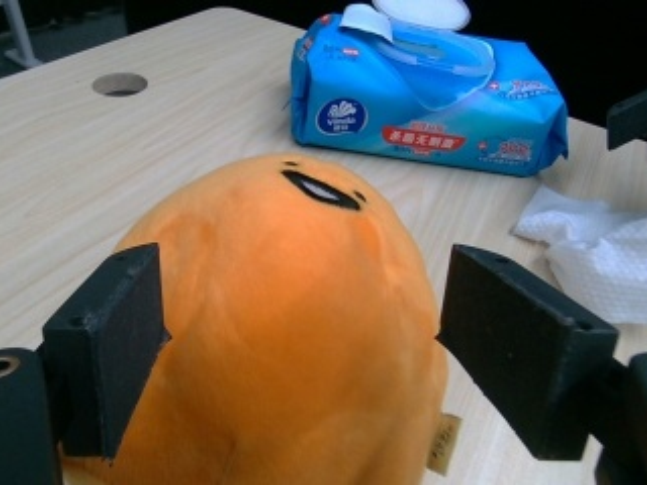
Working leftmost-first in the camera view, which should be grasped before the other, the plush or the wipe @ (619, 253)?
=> the plush
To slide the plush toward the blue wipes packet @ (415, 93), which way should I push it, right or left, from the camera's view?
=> right
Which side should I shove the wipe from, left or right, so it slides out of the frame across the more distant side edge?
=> right
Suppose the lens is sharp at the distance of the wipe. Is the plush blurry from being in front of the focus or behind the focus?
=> in front of the focus
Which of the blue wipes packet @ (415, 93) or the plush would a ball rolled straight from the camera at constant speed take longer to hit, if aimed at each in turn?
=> the blue wipes packet
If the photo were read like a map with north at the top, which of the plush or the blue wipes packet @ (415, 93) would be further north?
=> the blue wipes packet
